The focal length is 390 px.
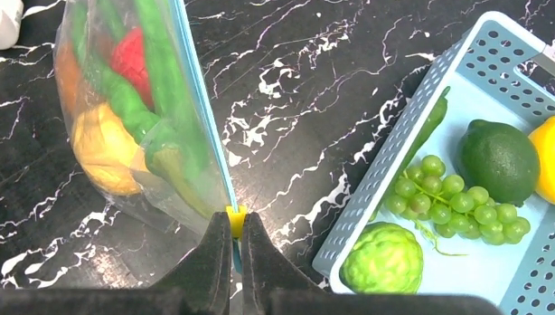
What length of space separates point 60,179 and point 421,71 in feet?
1.287

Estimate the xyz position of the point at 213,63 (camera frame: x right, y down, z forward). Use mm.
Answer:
(-66, -96, 400)

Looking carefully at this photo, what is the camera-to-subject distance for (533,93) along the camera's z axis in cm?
42.1

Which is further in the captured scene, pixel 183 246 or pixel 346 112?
pixel 346 112

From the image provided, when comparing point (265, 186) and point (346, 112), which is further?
point (346, 112)

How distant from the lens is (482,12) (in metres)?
0.478

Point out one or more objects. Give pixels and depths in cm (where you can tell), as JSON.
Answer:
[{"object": "light-blue basket", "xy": [402, 138], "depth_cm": 36.7}, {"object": "bumpy green fruit", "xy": [384, 259], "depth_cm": 32.5}, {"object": "zipper", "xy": [188, 66]}]

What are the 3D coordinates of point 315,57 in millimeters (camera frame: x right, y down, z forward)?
(40, -106, 425)

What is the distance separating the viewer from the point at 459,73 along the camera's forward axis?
45.3cm

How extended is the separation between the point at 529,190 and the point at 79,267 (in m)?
0.427

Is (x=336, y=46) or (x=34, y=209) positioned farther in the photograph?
(x=336, y=46)

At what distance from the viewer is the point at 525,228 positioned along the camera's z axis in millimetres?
394

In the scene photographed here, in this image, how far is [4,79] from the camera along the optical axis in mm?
353

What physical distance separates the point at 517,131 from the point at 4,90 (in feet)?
1.613

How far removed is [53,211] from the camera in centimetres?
34.4

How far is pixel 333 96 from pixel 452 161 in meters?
0.145

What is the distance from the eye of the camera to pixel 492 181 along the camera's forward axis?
38.7 cm

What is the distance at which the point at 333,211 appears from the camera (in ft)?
1.318
